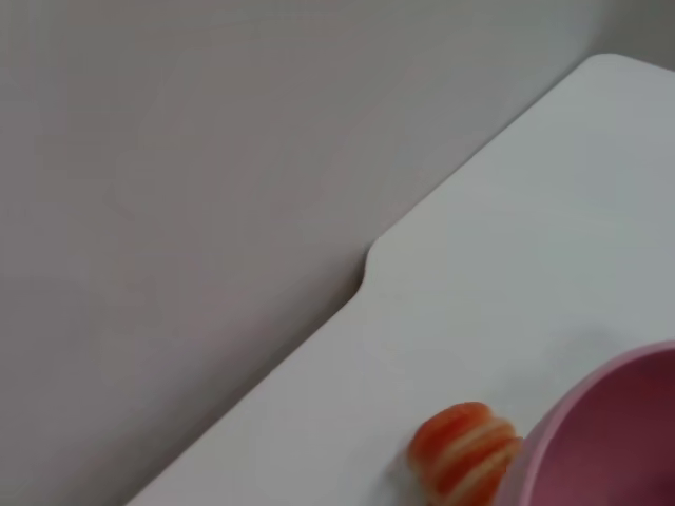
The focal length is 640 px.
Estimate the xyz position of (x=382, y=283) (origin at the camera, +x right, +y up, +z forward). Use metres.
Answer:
(0.036, -0.019, 0.444)

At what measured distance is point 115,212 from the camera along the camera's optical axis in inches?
11.05

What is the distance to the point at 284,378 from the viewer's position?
392mm

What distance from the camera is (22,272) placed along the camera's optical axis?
0.259 m

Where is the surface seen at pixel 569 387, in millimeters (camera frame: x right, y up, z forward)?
(139, -77, 376)

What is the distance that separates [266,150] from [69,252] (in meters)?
0.114

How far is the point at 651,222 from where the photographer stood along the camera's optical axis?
0.471 meters

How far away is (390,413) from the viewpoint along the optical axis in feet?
1.214

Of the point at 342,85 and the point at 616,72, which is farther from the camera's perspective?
the point at 616,72

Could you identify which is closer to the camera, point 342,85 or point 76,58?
point 76,58

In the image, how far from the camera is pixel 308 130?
0.357 meters

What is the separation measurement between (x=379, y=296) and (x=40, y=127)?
0.254 m

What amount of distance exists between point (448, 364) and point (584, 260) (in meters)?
0.133

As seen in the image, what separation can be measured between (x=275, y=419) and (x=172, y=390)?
6.1 centimetres

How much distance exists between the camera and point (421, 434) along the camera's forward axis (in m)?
0.329

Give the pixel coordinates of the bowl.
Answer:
(612, 432)

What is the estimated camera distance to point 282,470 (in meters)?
0.349
